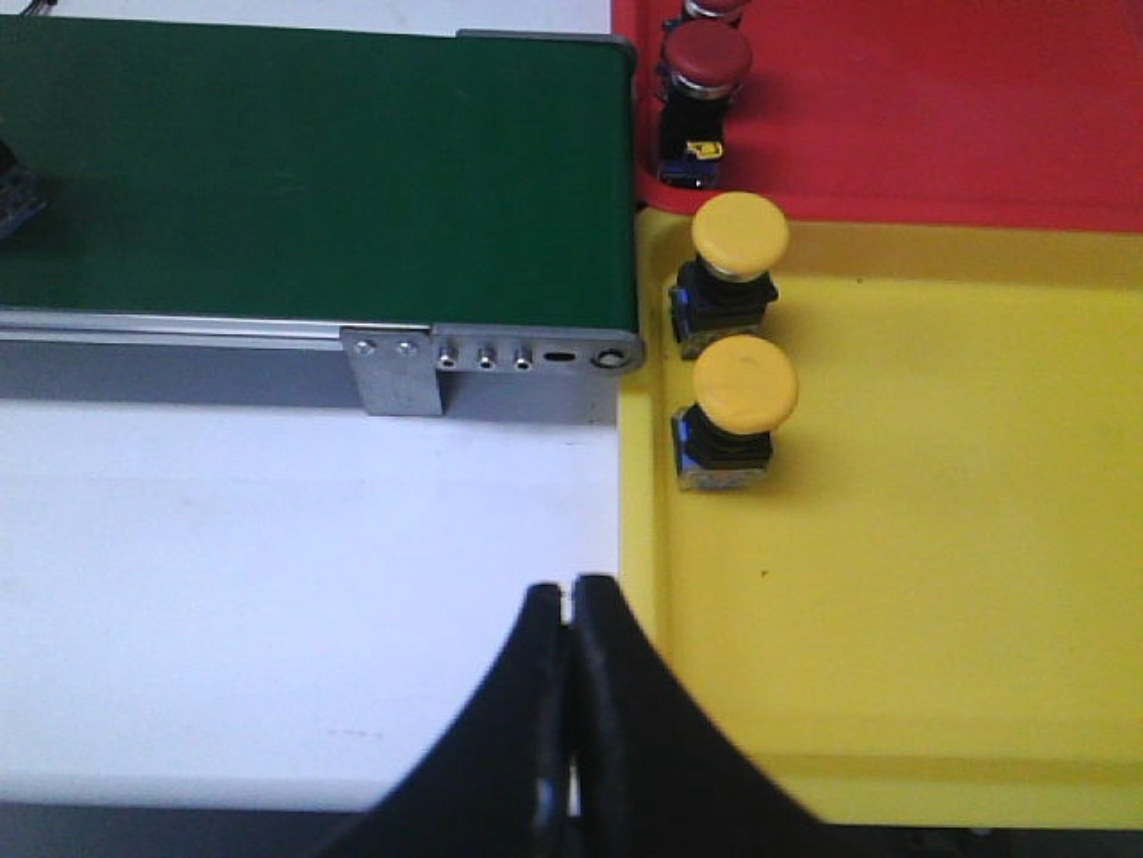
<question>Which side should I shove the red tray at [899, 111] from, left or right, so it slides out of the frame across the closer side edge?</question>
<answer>left</answer>
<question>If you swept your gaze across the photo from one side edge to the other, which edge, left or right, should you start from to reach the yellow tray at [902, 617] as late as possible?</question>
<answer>left</answer>
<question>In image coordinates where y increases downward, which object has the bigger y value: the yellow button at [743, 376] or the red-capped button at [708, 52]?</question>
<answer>the yellow button</answer>
